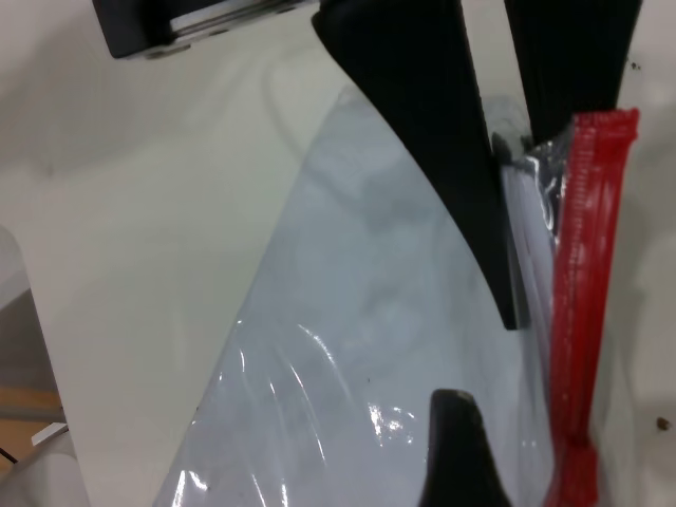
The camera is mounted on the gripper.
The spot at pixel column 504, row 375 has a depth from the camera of 9.7 in.
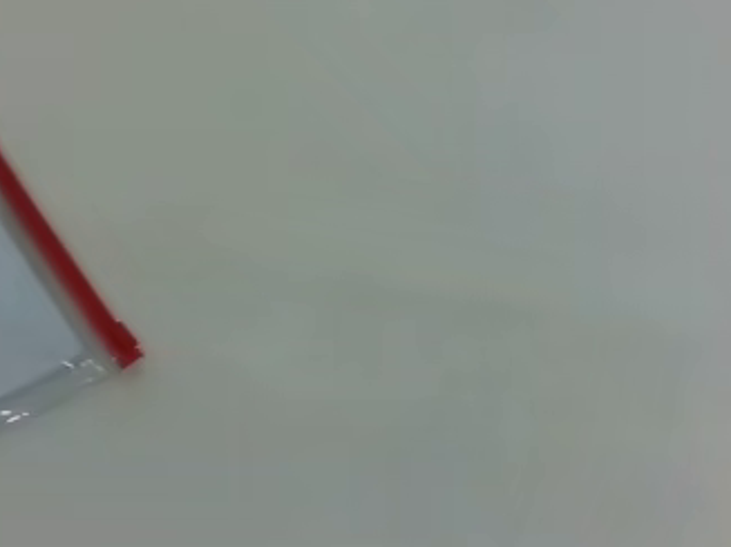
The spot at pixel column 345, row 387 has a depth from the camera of 20.8 in.
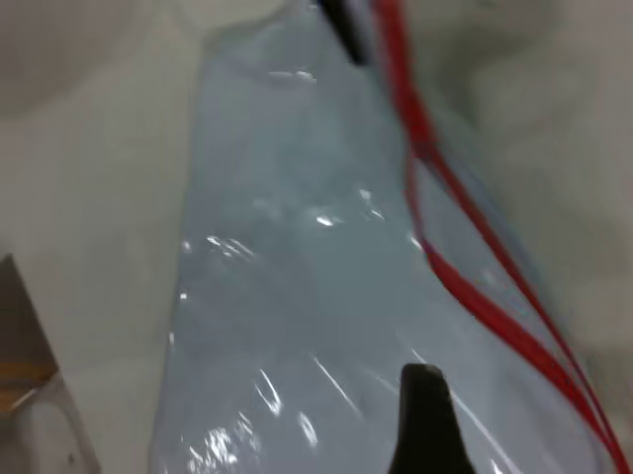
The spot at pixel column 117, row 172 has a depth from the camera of 14.6 in.
